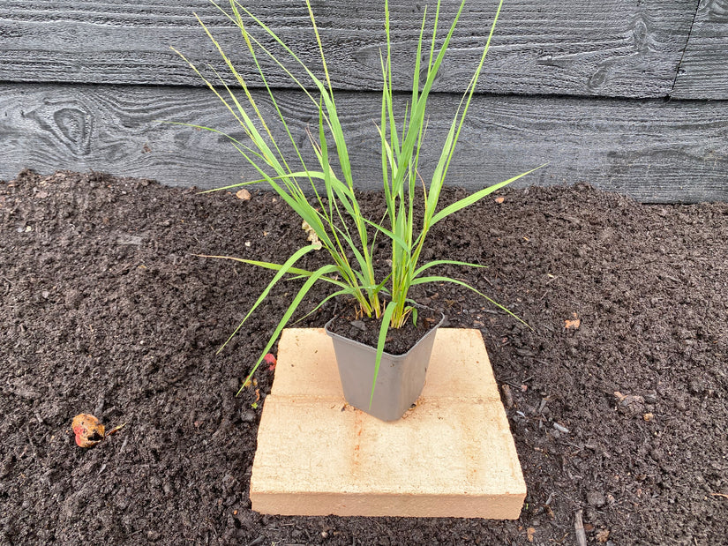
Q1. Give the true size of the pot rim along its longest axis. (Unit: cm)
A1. The maximum extent of the pot rim is roughly 11.0 centimetres.

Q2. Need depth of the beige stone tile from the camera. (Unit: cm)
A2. The beige stone tile sits 58.2 centimetres from the camera.

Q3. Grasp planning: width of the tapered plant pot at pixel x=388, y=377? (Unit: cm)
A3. A grasp on the tapered plant pot at pixel x=388, y=377 requires a jaw opening of about 8.2 centimetres.

